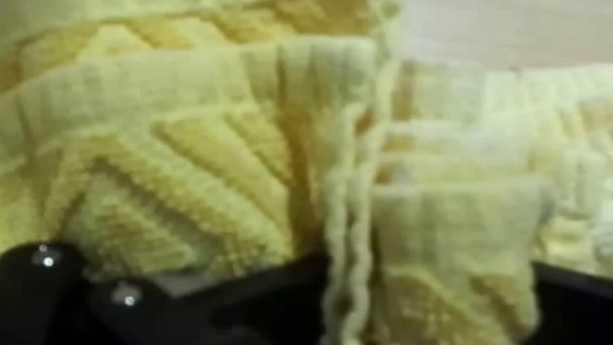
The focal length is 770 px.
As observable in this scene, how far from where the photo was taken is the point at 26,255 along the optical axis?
0.397ft

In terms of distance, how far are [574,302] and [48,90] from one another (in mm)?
91

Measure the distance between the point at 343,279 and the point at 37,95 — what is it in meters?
0.06

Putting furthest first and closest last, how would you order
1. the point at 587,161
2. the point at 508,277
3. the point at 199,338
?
the point at 587,161
the point at 508,277
the point at 199,338

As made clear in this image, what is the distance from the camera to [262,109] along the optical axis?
0.13 metres

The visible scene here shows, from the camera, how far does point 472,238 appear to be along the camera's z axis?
122 millimetres

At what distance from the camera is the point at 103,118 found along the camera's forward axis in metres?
0.13

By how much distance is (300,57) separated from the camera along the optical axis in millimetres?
130

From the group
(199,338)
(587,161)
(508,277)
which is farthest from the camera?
(587,161)

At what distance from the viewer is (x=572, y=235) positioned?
138mm

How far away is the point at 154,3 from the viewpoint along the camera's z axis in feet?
0.45

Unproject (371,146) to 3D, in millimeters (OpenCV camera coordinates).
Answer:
(11, -4, 131)

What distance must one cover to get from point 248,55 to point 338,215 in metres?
0.03

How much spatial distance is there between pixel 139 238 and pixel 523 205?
62mm

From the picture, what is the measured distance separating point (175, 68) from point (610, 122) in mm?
81

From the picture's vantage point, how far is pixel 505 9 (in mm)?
206

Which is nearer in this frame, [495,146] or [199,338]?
[199,338]

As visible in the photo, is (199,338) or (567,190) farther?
(567,190)

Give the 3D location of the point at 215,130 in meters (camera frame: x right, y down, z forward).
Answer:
(-0.016, -0.007, 0.131)

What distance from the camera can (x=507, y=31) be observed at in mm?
204

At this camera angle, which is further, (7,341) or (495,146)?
(495,146)

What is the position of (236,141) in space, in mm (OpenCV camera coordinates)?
(-12, -5, 131)

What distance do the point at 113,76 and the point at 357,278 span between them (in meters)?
0.05
